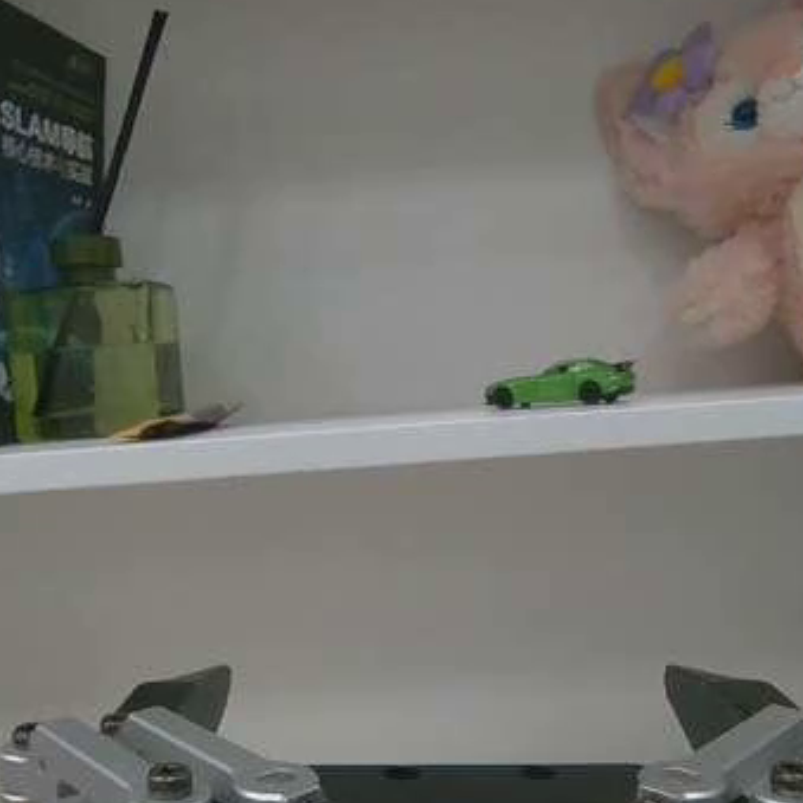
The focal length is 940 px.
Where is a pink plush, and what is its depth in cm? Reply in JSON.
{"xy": [789, 143], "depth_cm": 55.2}
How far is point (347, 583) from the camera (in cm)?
67.8
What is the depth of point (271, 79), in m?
0.64
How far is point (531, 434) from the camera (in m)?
0.43
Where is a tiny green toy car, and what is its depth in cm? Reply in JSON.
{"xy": [579, 380], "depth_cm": 49.0}
